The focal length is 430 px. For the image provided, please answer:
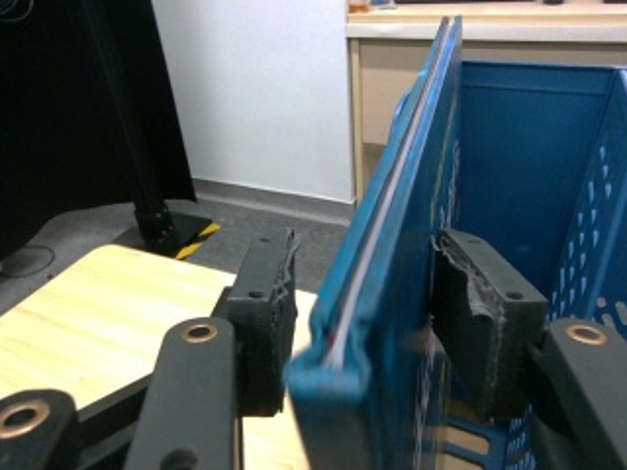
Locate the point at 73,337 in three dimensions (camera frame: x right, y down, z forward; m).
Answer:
(-0.256, 0.110, 0.461)

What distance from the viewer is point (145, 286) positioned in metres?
0.520

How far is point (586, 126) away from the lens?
0.208 metres

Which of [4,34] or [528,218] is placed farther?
[4,34]

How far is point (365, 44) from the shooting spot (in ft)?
4.269

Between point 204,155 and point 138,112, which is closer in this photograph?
point 138,112

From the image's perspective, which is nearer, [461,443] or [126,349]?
[461,443]

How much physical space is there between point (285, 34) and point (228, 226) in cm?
75.5

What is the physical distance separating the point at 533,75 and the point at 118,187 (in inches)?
65.93

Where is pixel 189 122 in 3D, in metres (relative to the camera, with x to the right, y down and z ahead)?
(-0.508, -0.462, 1.760)

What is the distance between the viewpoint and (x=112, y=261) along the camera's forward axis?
571 millimetres

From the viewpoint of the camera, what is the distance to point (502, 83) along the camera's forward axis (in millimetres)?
216

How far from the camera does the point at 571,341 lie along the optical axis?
0.063 meters

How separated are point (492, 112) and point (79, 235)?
1.864m

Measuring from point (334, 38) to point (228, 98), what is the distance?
19.46 inches

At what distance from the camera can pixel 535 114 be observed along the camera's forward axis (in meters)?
0.216

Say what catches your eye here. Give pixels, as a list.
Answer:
- upright blue panel [385, 255]

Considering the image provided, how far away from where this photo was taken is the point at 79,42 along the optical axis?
1297 millimetres
